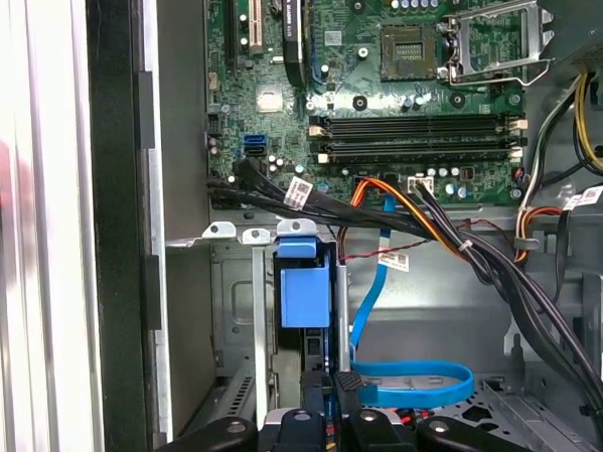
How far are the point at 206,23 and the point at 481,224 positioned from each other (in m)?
0.271

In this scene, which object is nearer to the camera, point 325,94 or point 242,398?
point 242,398

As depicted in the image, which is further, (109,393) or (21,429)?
(21,429)

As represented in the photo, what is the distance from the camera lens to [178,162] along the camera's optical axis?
0.245 m

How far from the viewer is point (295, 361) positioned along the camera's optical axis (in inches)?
7.12

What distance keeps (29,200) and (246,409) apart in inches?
10.30

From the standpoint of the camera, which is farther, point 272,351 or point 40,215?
point 40,215

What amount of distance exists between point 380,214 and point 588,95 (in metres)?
0.209

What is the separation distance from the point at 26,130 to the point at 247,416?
1.000 feet

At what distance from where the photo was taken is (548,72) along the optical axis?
0.958ft

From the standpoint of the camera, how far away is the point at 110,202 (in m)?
0.162

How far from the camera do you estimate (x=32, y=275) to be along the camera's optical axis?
0.347 meters

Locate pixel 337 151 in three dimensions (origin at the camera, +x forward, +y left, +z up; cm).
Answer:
(30.3, -2.7, 5.6)

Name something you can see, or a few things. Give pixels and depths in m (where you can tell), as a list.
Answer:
- blue data cable [416, 398]
- drive cage [286, 293]: 0.176 m

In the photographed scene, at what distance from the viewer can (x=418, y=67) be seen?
30.9 centimetres

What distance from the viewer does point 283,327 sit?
0.180 meters

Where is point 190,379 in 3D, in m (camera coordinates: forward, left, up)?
(0.256, 0.072, -0.099)

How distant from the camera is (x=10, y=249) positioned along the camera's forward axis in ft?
1.143
